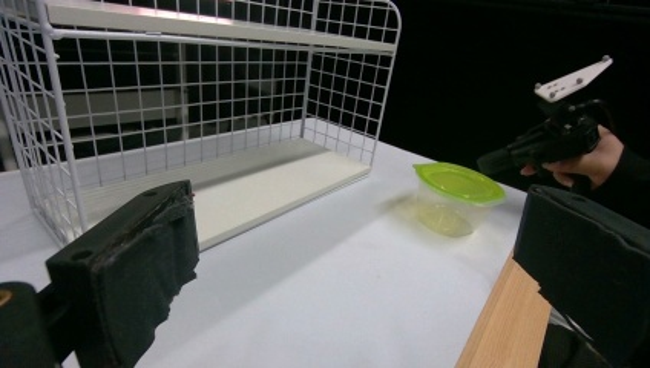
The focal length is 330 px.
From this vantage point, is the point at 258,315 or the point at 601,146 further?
the point at 601,146

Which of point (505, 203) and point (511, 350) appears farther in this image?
point (505, 203)

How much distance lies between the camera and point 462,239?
1.349ft

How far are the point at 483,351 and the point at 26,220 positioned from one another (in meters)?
0.441

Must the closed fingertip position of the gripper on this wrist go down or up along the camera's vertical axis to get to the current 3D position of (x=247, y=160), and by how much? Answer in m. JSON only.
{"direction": "up", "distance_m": 0.043}

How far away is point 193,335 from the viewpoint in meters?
0.239

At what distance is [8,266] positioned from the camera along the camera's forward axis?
26.6 cm

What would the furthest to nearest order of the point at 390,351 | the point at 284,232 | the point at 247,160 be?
the point at 247,160 → the point at 284,232 → the point at 390,351

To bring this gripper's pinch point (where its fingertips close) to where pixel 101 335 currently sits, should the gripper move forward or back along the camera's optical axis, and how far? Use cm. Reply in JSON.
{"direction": "back", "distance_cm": 5.7}

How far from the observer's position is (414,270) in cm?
34.2

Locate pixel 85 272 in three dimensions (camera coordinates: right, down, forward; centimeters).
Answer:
(-3.8, 1.4, 5.3)

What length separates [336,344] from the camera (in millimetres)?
250

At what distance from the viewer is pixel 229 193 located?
0.400 metres

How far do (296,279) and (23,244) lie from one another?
24.1cm

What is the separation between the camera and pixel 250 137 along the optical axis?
604 mm

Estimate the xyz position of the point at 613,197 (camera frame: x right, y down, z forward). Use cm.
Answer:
(36.8, 1.6, 42.1)

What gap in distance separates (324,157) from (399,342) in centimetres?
34.5

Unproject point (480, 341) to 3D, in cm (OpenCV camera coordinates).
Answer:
(13.9, 14.0, 29.6)

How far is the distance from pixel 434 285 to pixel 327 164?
0.260m

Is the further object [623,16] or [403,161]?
[623,16]

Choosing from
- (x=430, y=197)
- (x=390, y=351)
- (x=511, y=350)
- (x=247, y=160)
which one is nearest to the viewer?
(x=390, y=351)

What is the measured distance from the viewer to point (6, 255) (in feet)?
0.905

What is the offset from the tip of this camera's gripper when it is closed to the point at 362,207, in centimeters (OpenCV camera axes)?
(4.0, 2.4, 33.1)

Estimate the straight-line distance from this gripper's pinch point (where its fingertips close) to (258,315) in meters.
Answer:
0.188

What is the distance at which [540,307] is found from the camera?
13.54 inches

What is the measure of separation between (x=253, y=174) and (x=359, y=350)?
27.9 cm

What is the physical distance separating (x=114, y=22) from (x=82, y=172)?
289mm
